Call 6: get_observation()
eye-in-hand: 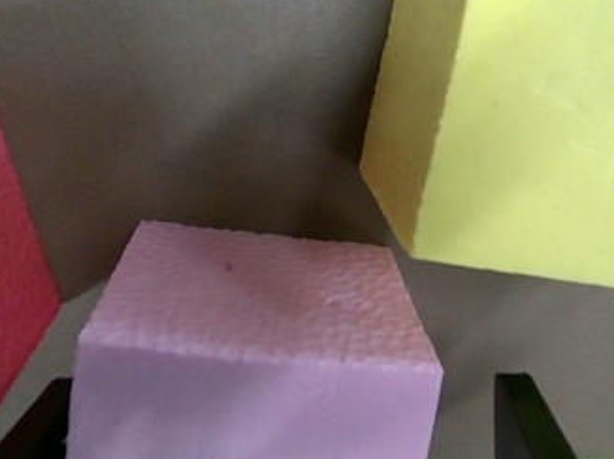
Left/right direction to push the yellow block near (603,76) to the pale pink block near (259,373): left.
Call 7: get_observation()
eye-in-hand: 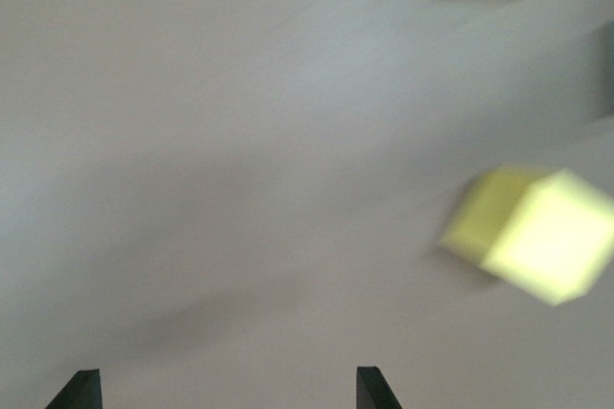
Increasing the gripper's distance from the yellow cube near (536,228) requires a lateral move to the left.
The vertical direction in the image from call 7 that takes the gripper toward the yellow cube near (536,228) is up.
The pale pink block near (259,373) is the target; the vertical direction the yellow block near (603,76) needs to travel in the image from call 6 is down.
